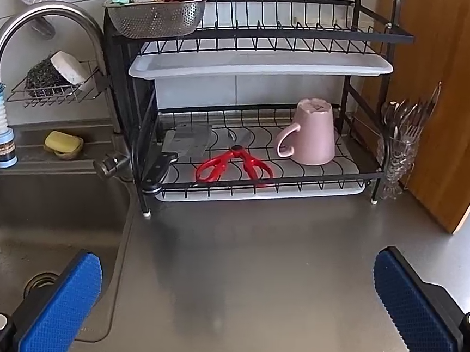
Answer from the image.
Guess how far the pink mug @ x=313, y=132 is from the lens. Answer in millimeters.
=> Roughly 573 millimeters from the viewpoint.
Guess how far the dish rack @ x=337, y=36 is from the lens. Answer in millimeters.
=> Roughly 386 millimeters from the viewpoint.
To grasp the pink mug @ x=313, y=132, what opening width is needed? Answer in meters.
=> 0.096 meters or so.
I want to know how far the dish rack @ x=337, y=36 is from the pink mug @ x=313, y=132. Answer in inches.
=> Somewhere around 8.5 inches.
